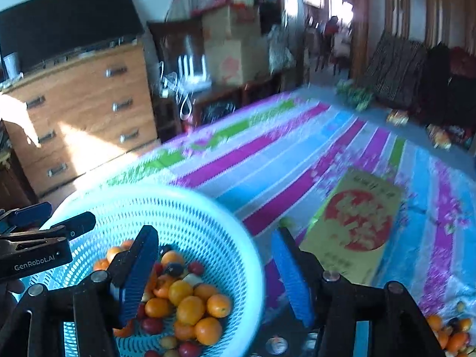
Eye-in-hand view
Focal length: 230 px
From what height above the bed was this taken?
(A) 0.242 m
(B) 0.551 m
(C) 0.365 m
(C)
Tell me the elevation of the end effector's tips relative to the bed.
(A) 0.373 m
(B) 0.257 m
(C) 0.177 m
(B)
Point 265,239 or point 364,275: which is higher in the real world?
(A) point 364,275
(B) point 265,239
(A)
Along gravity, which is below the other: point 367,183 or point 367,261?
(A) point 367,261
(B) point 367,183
(A)
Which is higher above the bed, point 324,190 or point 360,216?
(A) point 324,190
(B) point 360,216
(B)
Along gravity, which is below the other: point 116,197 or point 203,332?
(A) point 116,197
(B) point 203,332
(B)
